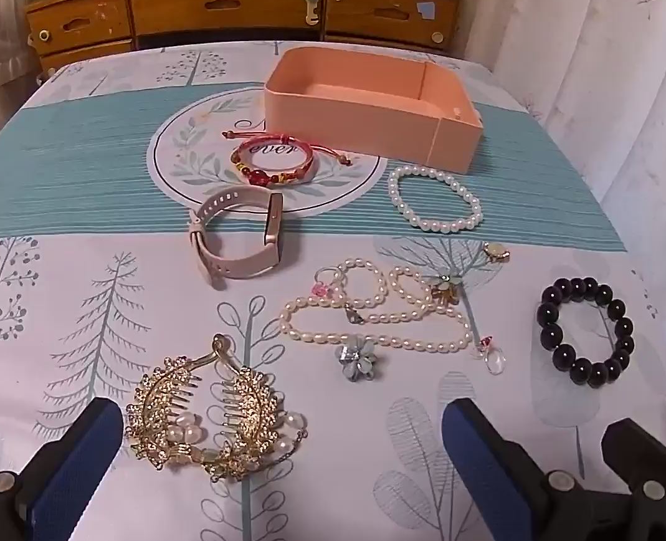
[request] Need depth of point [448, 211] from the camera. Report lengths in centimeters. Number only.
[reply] 27.8
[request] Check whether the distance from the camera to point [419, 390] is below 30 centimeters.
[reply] Yes
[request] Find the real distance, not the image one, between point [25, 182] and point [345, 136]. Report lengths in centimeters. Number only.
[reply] 28.5
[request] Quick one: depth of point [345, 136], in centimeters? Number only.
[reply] 29.7
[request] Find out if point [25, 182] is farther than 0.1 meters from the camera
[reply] Yes
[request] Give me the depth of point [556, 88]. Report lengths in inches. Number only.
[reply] 20.4
